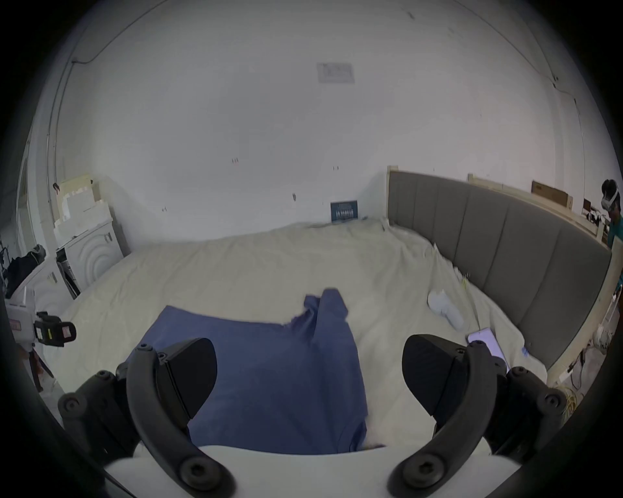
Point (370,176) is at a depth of 107.7cm.
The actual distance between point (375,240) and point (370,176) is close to 53.0cm.
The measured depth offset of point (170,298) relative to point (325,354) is 19.1cm.
